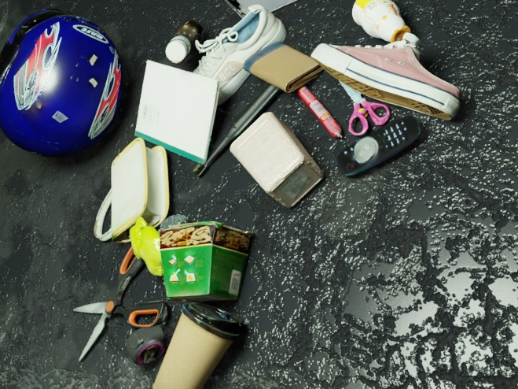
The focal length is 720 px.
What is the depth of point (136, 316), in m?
1.189
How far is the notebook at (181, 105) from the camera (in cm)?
131.1
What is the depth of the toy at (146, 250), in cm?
116.9
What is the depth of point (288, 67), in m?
1.206
